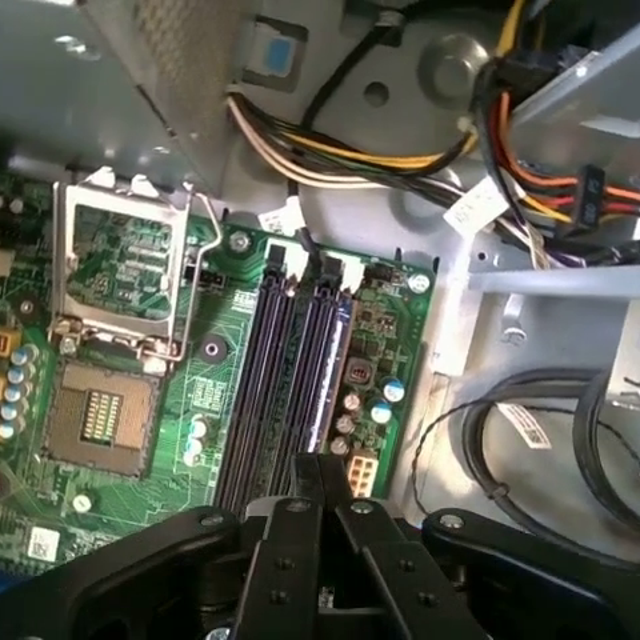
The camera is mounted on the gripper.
Q: the CPU socket, width
Give it in inches.
A: 1.6
Q: What's the depth to the motherboard in inches?
A: 8.2
Q: Depth of the ram from the viewer in inches?
A: 7.9
Q: distance from the ram seen at [332, 363] to the CPU socket seen at [99, 420] in inches?
A: 3.8
